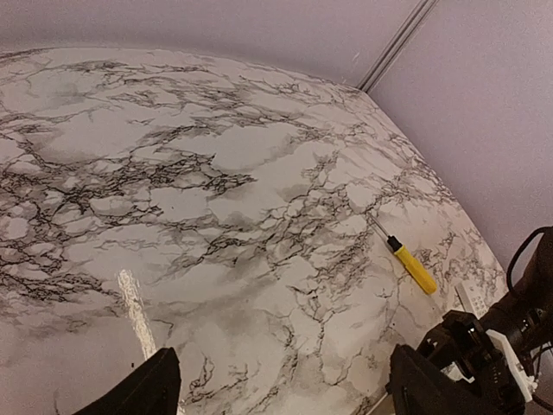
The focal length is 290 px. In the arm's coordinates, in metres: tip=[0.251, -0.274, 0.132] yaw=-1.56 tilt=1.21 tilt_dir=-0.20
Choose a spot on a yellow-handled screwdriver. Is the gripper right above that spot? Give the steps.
Yellow-handled screwdriver: pixel (413, 266)
Going straight down, the gripper lands at: (202, 394)
Error right in the picture ≈ 0.253 m
Error up in the picture ≈ 0.164 m
Picture right, in the arm's axes = (cos(yaw), sin(yaw)) = (cos(-1.56), sin(-1.56)) = (0.011, -1.000)
Picture up, in the arm's axes = (-sin(yaw), cos(yaw)) = (1.000, 0.011)
Move = error right · picture right + error up · picture up = 0.253 · (0.011, -1.000) + 0.164 · (1.000, 0.011) = (0.167, -0.251) m
Target = tip + move = (0.251, -0.274) + (0.167, -0.251) = (0.418, -0.525) m
Distance to move = √(0.167² + (-0.251)²) = 0.301 m
Lined up (within 0.02 m)? 0.301 ≥ 0.02, so no
